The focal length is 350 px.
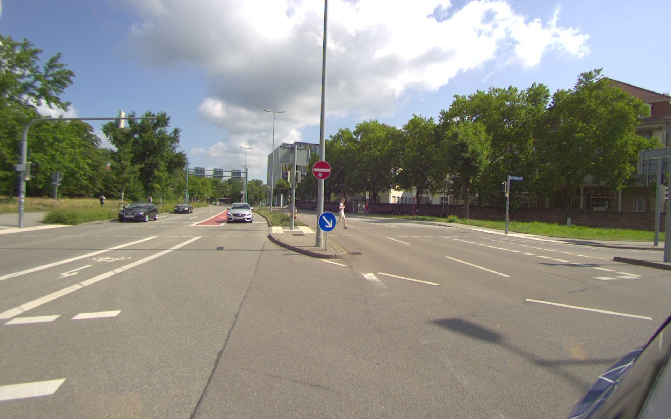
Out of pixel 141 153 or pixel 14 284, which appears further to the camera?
pixel 141 153

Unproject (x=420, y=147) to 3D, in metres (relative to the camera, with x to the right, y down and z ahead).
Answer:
(14.28, -8.89, 55.40)

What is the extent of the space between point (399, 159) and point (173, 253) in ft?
188

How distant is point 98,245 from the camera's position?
1167cm

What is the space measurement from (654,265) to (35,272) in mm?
14736

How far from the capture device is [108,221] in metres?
23.7

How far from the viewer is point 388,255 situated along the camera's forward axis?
400 inches

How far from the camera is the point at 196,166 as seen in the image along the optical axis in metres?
63.9

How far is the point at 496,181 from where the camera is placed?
49077 millimetres

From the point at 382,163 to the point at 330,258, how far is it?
168 ft

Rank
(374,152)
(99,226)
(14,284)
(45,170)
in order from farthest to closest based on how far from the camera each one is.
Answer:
(374,152) > (45,170) > (99,226) > (14,284)

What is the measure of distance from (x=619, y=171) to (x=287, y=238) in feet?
138

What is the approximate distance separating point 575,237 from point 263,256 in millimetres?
19300

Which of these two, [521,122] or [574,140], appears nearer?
[574,140]

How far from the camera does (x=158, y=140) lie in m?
68.5

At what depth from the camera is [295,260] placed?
8993 mm

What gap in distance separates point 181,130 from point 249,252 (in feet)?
237

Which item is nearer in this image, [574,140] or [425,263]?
[425,263]

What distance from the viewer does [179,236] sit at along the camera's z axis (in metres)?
15.2

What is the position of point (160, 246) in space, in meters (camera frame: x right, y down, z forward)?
(-5.66, 1.32, 11.54)

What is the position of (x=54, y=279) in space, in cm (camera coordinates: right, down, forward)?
(-521, 134, 655)

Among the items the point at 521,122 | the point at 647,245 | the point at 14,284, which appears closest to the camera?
the point at 14,284

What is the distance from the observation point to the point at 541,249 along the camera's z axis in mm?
12335
